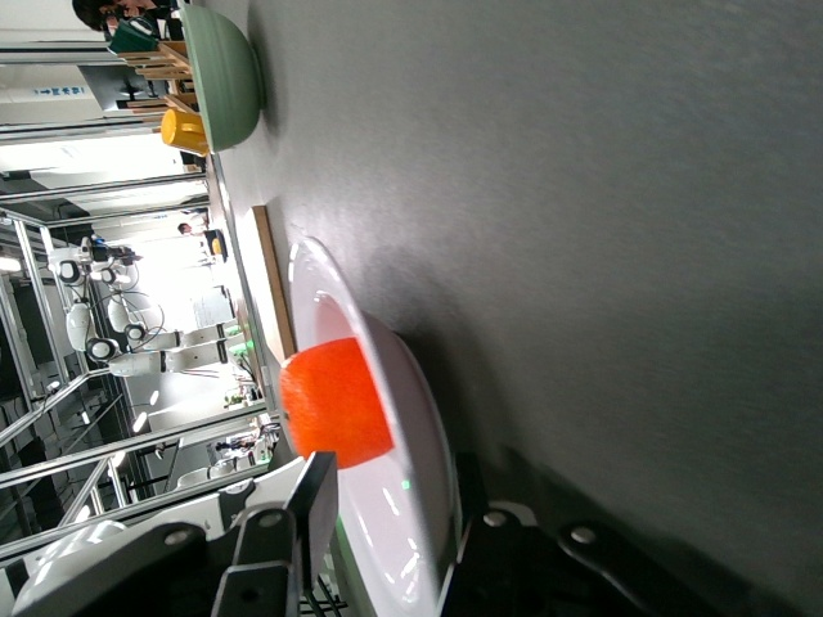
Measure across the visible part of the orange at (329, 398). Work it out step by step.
True size ~ 6.2 cm
Opposite edges: (312, 347), (352, 466)
Size in the image = sqrt((352 - 312)**2 + (466 - 347)**2) = 126 px
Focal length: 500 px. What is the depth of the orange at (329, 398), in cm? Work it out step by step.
Depth = focal length * true size / size in the image = 500 * 6.2 / 126 = 24.6 cm
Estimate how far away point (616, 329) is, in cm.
11.1
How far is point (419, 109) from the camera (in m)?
0.177
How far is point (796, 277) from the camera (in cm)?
7.4
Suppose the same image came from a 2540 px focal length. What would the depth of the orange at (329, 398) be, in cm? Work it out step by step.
Depth = focal length * true size / size in the image = 2540 * 6.2 / 126 = 125.0 cm
